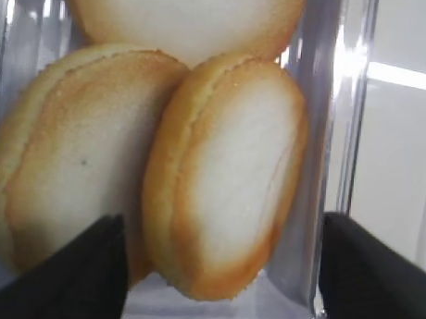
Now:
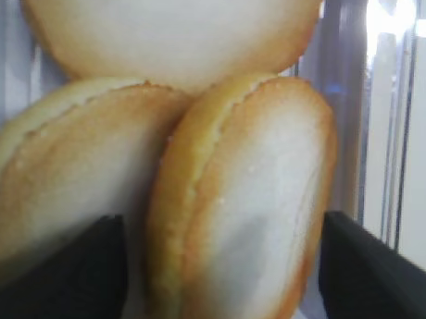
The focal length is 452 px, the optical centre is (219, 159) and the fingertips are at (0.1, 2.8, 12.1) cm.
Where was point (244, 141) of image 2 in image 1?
[231, 100]
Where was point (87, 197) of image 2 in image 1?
[105, 132]
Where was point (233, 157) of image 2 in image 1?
[222, 112]
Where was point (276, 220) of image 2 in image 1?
[252, 178]
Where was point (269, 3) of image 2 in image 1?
[258, 7]
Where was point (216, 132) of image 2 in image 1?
[210, 88]
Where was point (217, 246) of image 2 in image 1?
[203, 179]
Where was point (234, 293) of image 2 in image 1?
[214, 225]
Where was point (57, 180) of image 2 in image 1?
[84, 113]
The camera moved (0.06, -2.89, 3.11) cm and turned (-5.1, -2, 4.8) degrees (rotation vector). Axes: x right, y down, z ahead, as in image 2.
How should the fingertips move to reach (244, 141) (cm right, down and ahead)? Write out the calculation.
Match in image 1: (231, 100)
Lens distortion: small
Without the rotation = (231, 100) rotated by (5.1, 2, -4.8) degrees = (240, 57)
Parallax in y = 57 - 141 = -84 px
Pixels from centre = 57 - 159 = -102 px
Depth = (focal length * move down - pixels from centre * move ahead) / parallax = (452 * (-2.89) - (-102) * 3.11) / (-84) = (-1306.28 - (-317.22)) / (-84) = -989.06 / (-84) = 11.8 cm
Right of the camera = (x - centre x) * depth / focal length = (244 - 219) * 11.8 / 452 = 0.7 cm
Down from the camera = (y - centre y) * depth / focal length = (141 - 159) * 11.8 / 452 = -0.5 cm
From the fingertips = (right, down, depth) - fingertips = (0.7, -0.5, 11.8) - (0.1, 2.8, 12.1) = (0.6, -3.3, -0.3) cm
Is that point where the fingertips would close? no
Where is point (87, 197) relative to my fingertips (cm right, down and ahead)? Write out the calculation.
Match in image 1: (105, 132)
Lens distortion: small
Without the rotation = (105, 132) rotated by (5.1, 2, -4.8) degrees = (117, 101)
Parallax in y = 101 - 197 = -96 px
Pixels from centre = 101 - 159 = -58 px
Depth = (focal length * move down - pixels from centre * move ahead) / parallax = (452 * (-2.89) - (-58) * 3.11) / (-96) = (-1306.28 - (-180.38)) / (-96) = -1125.9 / (-96) = 11.7 cm
Right of the camera = (x - centre x) * depth / focal length = (87 - 219) * 11.7 / 452 = -3.4 cm
Down from the camera = (y - centre y) * depth / focal length = (197 - 159) * 11.7 / 452 = 1.0 cm
From the fingertips = (right, down, depth) - fingertips = (-3.4, 1.0, 11.7) - (0.1, 2.8, 12.1) = (-3.5, -1.8, -0.4) cm
Is that point where the fingertips would close? no
